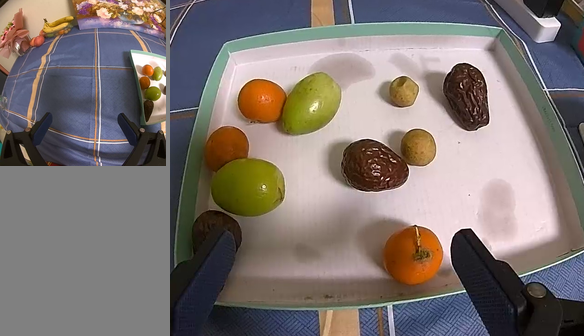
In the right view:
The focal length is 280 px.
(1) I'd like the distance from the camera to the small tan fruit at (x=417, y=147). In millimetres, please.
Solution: The depth of the small tan fruit at (x=417, y=147) is 190 mm.
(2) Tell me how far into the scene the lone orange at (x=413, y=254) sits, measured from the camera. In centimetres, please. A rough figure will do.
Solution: The range from the camera to the lone orange at (x=413, y=254) is 15 cm.
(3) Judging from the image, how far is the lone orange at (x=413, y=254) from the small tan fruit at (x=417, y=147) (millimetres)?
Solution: Measured point to point, the lone orange at (x=413, y=254) and the small tan fruit at (x=417, y=147) are 73 mm apart.
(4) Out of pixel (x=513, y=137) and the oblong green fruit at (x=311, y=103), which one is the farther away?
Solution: Between pixel (x=513, y=137) and the oblong green fruit at (x=311, y=103), the more distant from the lens is pixel (x=513, y=137).
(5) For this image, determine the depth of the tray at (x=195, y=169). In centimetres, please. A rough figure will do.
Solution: The distance between the lens and the tray at (x=195, y=169) is 17 cm.
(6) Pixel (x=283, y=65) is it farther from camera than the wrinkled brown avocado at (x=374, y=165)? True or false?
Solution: true
